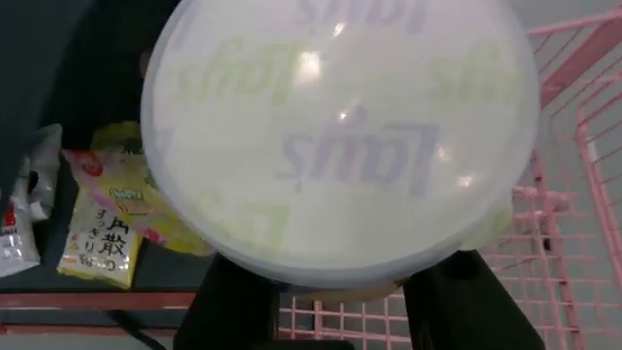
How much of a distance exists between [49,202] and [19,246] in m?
0.081

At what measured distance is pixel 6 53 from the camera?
169 mm

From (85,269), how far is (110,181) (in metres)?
0.216

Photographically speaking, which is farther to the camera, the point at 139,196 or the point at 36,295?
the point at 36,295

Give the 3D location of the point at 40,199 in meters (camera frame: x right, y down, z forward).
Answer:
(-0.454, 0.041, 0.612)

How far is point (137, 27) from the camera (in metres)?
0.436

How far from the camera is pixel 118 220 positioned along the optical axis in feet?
1.860

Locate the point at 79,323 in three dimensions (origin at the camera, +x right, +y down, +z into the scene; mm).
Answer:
(-641, 413, 1001)

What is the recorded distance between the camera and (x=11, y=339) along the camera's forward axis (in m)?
1.043

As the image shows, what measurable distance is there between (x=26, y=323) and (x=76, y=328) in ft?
0.529

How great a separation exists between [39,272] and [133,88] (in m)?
0.338

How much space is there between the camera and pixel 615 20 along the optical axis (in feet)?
1.142

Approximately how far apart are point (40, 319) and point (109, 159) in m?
0.907

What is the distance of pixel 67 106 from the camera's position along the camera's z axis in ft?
2.045

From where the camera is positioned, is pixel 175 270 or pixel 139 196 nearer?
pixel 139 196

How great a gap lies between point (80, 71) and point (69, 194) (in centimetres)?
22.9

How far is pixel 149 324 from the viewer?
3.160 feet

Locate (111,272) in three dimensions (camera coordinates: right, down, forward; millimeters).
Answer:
(-300, 147, 547)

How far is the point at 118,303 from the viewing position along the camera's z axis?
0.570m

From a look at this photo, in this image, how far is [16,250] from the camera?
58.4cm
